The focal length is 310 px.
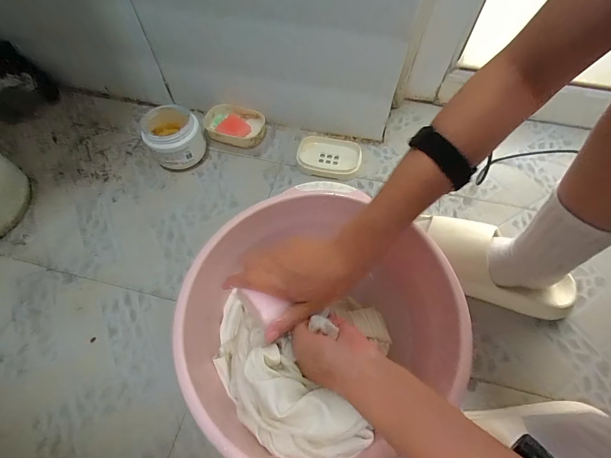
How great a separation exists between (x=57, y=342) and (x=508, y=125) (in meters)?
0.616

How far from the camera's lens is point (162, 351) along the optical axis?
43.2cm

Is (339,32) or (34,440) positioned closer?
(34,440)

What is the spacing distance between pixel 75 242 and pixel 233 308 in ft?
1.063

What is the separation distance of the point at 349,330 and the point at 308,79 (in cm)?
43.2

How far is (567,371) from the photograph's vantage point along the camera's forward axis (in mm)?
421

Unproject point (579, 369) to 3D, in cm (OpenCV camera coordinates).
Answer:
(37.1, 19.1, 41.8)

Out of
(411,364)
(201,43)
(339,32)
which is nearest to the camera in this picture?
(411,364)

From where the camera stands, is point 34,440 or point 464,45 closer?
point 34,440

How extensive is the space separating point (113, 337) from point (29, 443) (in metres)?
0.143

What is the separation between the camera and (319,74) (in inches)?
21.17

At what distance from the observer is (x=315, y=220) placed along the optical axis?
43.7 centimetres

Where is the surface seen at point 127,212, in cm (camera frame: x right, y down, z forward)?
(-31.8, -2.9, 55.1)

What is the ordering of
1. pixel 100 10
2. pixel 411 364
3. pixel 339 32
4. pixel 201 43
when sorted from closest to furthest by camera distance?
pixel 411 364
pixel 339 32
pixel 201 43
pixel 100 10

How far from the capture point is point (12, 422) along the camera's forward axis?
15.48 inches

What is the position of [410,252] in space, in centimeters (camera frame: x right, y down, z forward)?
(13.9, 3.1, 40.8)

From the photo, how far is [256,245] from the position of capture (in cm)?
42.5

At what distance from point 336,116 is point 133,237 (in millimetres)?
432

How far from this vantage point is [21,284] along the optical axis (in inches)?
19.01

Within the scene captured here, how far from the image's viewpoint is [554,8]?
0.758 feet

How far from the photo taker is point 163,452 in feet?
1.241

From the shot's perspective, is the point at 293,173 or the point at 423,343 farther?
the point at 293,173

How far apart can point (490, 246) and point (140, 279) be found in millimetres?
516
